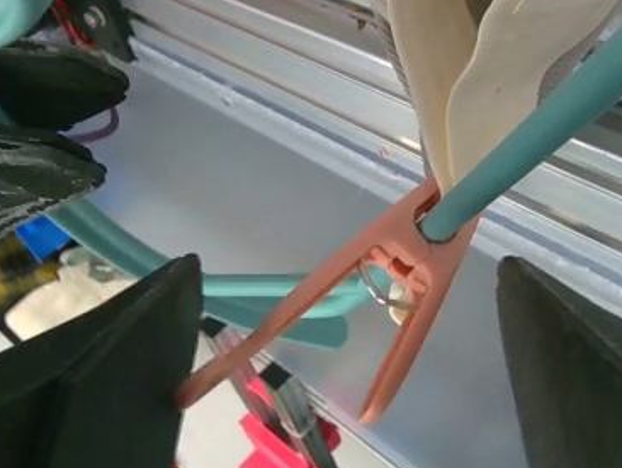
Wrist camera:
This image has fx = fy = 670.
| the waistband at (510, 24) distance from viewpoint | 113 mm. |
| measured depth of the point at (442, 38) | 128 mm. |
| the point at (39, 92)–the waistband at (510, 24) distance | 83 mm. |
| distance from camera to the salmon peg at (396, 266) | 140 mm. |
| sensor-to-point at (214, 428) distance | 2353 mm. |
| distance from camera to the point at (39, 92) | 117 mm. |
| the point at (29, 179) z distance from camera | 113 mm. |
| viewer distance to the point at (209, 244) | 634 mm. |
